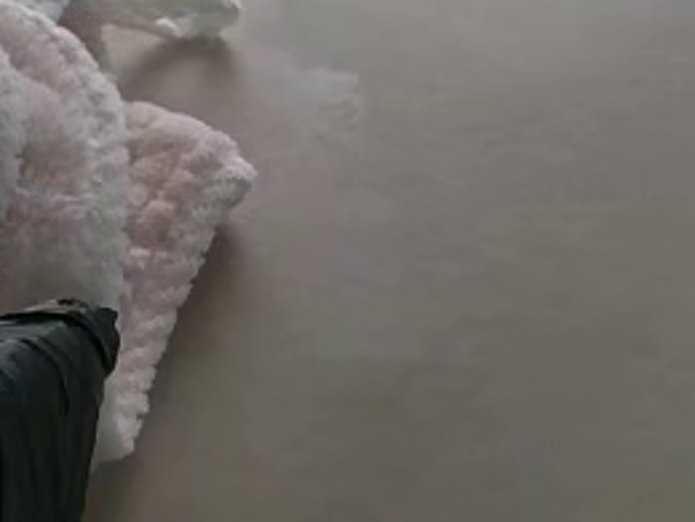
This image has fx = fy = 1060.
How much more remote from the camera is the surface at x=404, y=159 than the surface at x=634, y=432? -> 54mm
The surface at x=292, y=140 is how far from the camera? -> 243mm
At what distance from the camera does the surface at x=383, y=250 appear? -> 218mm
the surface at x=453, y=373 further than 100mm from cam
True or false? -> True
What's the camera depth reading for the surface at x=140, y=298? -> 186mm
Estimate how far from the lens the surface at x=437, y=352 is. -> 199mm
